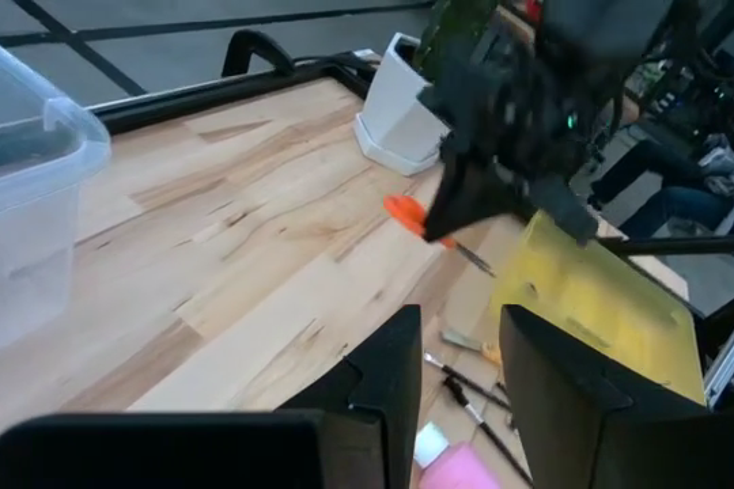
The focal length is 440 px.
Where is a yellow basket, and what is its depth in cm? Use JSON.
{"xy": [564, 279], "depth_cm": 63.1}
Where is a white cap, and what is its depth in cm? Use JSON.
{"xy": [431, 442], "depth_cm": 33.2}
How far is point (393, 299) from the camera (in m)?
0.459
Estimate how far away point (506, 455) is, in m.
0.392
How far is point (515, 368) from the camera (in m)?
0.092
